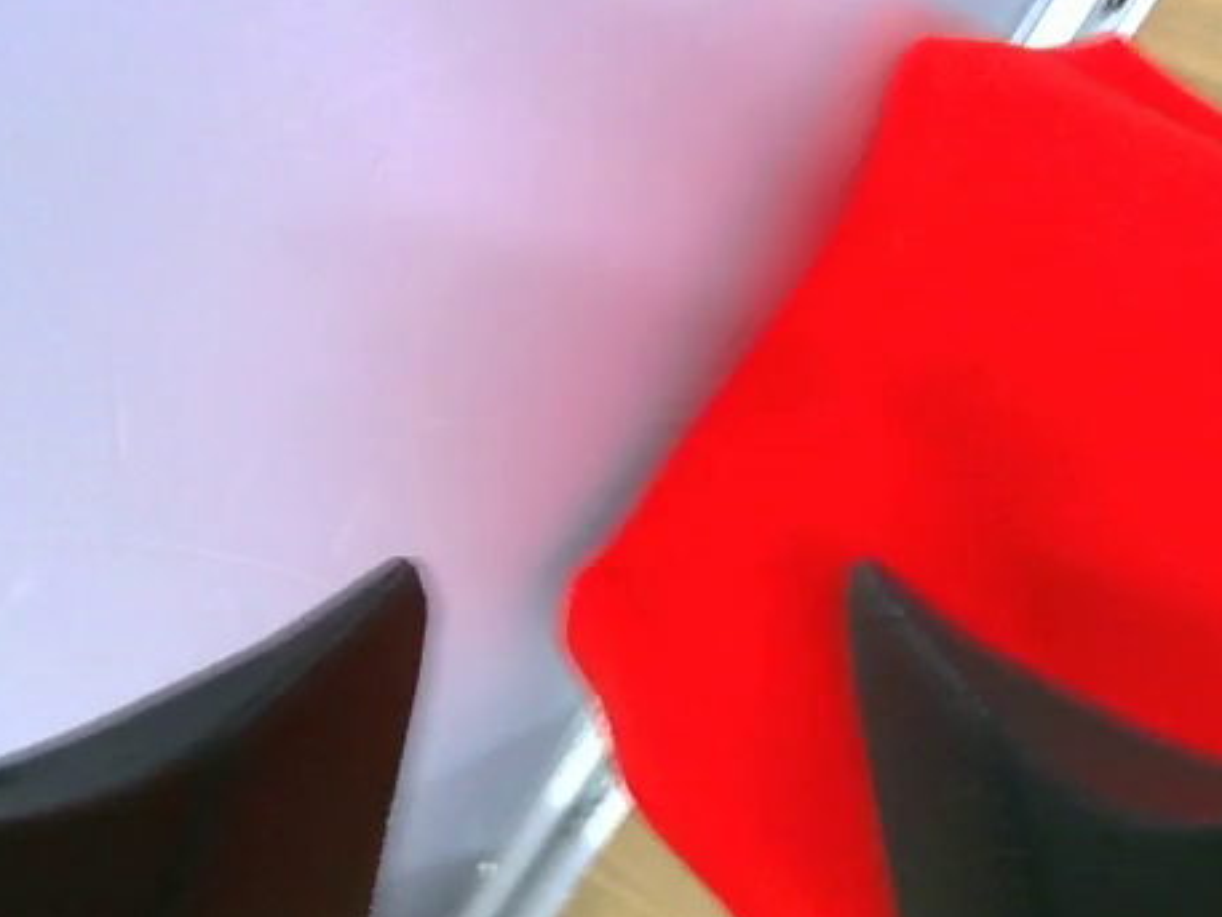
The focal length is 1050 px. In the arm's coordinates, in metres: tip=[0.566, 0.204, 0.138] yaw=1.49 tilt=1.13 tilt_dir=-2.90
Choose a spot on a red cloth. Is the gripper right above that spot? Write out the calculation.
Red cloth: at (1153, 386)
Spot straight below the gripper: (921, 596)
Offset right in the image ~ 0.054 m
Offset up in the image ~ 0.042 m
Image right, in the arm's axes = (cos(yaw), sin(yaw)) = (cos(1.49), sin(1.49)) = (0.081, 0.997)
Image up, in the arm's axes = (-sin(yaw), cos(yaw)) = (-0.997, 0.081)
Move = offset right * image right + offset up * image up = 0.054 * (0.081, 0.997) + 0.042 * (-0.997, 0.081) = (-0.037, 0.057) m
New position = tip + move = (0.566, 0.204) + (-0.037, 0.057) = (0.529, 0.261) m
Length of the move = sqrt((-0.037)**2 + 0.057**2) = 0.068 m
Lined up (within 0.02 m)? 0.068 >= 0.02, so no
